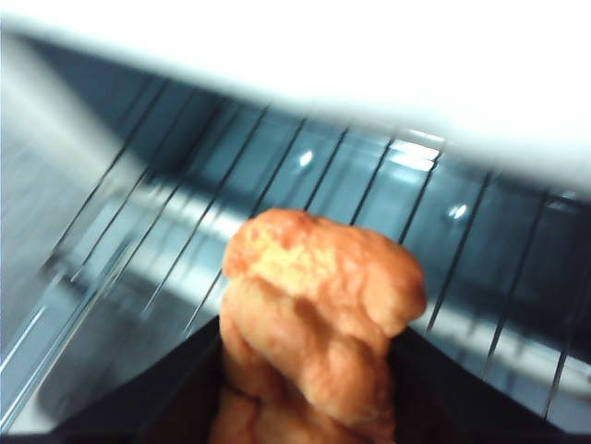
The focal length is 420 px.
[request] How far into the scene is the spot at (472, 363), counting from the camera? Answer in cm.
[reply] 21.0 centimetres
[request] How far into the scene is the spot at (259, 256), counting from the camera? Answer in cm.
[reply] 10.0 centimetres
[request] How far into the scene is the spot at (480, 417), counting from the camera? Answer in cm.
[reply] 7.0 centimetres
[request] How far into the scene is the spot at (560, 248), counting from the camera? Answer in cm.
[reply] 22.7 centimetres
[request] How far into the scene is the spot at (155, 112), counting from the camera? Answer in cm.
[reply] 25.4 centimetres
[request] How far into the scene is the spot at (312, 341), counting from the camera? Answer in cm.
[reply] 8.6 centimetres
